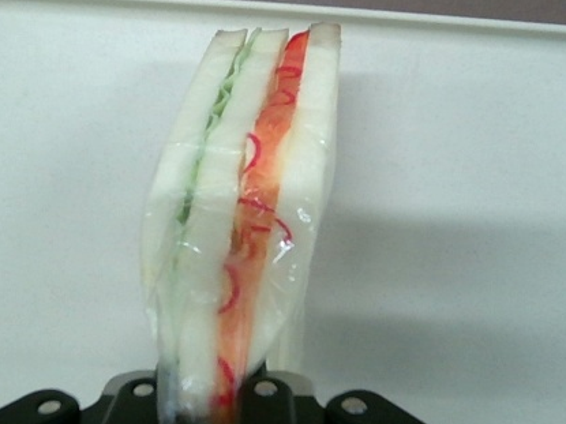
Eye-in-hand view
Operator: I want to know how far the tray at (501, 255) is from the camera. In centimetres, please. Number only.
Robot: 26.0
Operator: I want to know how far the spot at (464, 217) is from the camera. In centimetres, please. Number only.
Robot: 25.7
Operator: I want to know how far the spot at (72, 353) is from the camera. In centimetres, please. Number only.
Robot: 26.7
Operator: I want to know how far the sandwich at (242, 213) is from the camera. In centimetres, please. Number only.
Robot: 13.2
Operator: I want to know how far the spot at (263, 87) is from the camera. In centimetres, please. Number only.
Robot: 15.9
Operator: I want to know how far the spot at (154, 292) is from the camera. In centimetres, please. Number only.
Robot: 13.0
